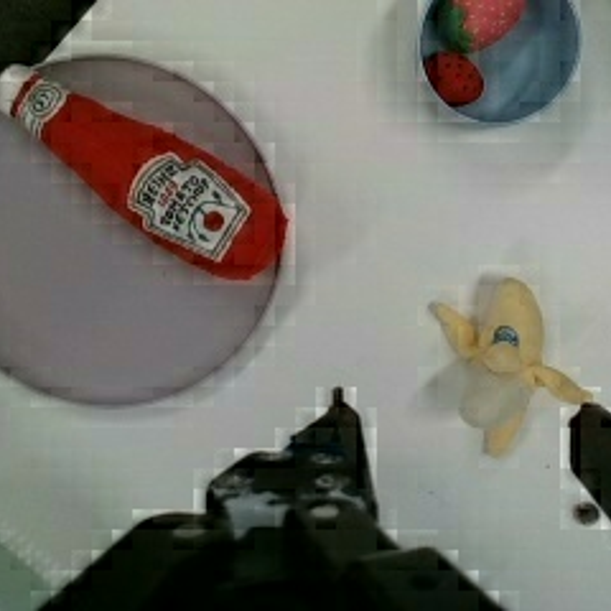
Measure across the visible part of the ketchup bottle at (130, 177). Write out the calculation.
Real size ~ 5.9 cm
Edge pixels: (113, 206), (160, 131)
Apparent size = sqrt((160 - 113)**2 + (206 - 131)**2) = 89 px
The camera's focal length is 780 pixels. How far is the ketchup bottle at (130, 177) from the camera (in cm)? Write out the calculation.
Distance from the camera = focal length * real size / apparent size = 780 * 5.9 / 89 = 51.7 cm
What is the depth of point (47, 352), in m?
0.552
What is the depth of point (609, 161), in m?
0.556
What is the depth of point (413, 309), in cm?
54.9
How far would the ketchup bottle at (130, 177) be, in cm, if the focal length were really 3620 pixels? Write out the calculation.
Distance from the camera = focal length * real size / apparent size = 3620 * 5.9 / 89 = 240.0 cm
